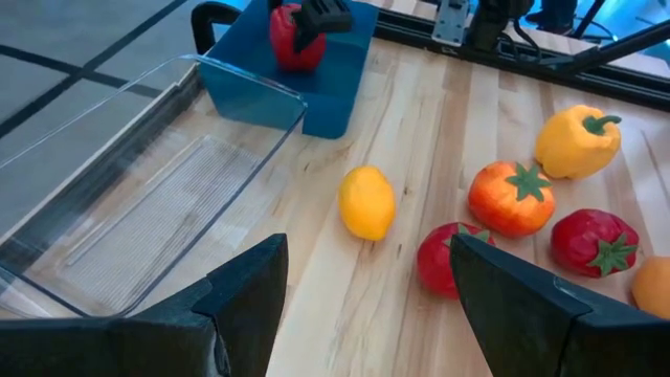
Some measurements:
Right now, the yellow lemon seen at (366,202) is 20.8 cm from the gripper tips.
The arm's lateral step to align the jaws with the orange seen at (652,275) is 28.0 cm to the right.
The yellow pepper seen at (578,145) is positioned to the gripper's right.
